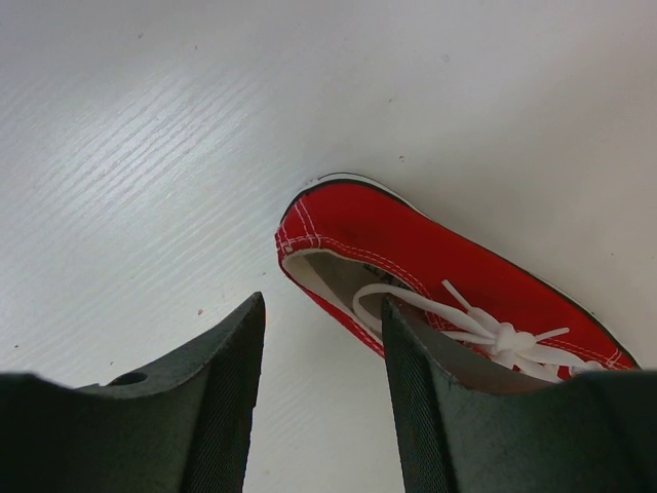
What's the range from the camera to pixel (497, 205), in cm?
22 centimetres
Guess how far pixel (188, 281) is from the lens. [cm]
21 centimetres
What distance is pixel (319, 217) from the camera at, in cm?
15 centimetres
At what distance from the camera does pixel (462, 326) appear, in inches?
7 inches
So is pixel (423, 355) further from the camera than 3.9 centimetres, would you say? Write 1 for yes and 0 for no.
1
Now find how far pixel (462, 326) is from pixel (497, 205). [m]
0.08 metres
